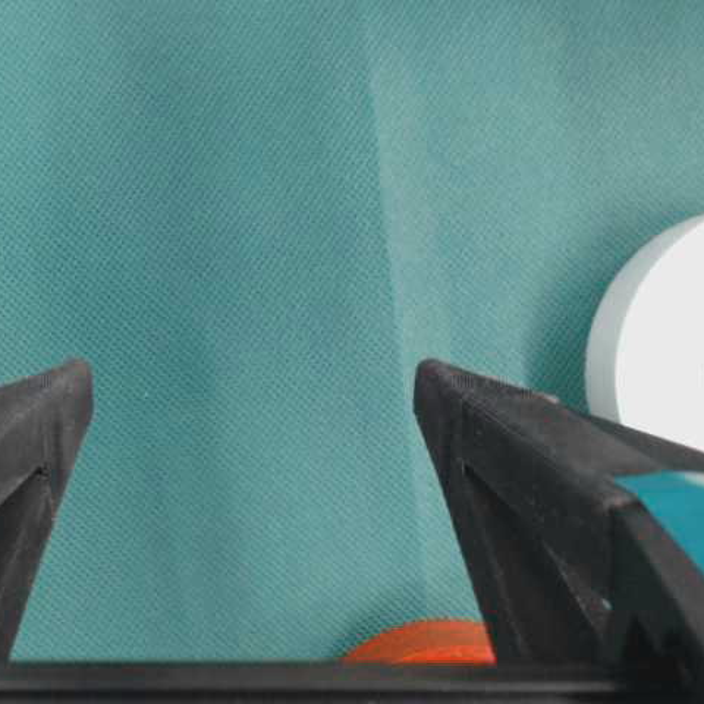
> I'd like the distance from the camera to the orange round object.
Roughly 203 millimeters.
